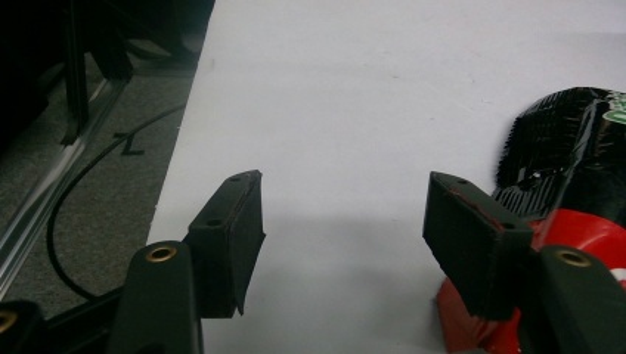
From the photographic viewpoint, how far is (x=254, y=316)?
109mm

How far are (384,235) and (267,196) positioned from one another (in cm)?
5.2

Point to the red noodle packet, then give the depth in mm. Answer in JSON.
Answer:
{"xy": [567, 183], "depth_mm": 109}

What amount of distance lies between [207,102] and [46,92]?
1.223m

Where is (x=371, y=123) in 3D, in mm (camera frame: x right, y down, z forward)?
(31, -29, 170)

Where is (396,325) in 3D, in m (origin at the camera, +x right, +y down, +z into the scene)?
(0.028, 0.050, 0.108)

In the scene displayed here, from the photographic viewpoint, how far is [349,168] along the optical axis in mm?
150

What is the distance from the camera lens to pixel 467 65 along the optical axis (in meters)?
0.204

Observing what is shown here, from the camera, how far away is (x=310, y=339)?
105 millimetres

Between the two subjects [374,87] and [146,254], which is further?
[374,87]

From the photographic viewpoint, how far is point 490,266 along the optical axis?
0.064 m

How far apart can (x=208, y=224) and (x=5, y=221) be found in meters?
1.084

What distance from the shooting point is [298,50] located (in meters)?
0.210

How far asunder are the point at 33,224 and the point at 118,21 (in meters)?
0.710

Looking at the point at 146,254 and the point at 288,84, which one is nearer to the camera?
the point at 146,254

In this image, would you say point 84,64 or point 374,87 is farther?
point 84,64

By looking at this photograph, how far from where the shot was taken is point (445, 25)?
0.772 feet

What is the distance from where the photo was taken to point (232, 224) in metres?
0.071
